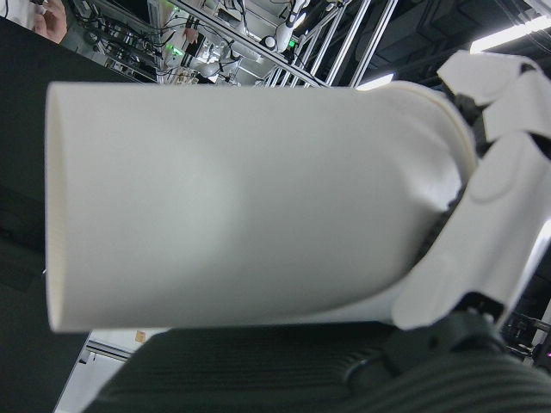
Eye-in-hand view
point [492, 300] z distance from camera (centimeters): 7.6
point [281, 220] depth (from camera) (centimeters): 9.1
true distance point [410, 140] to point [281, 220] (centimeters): 3.7
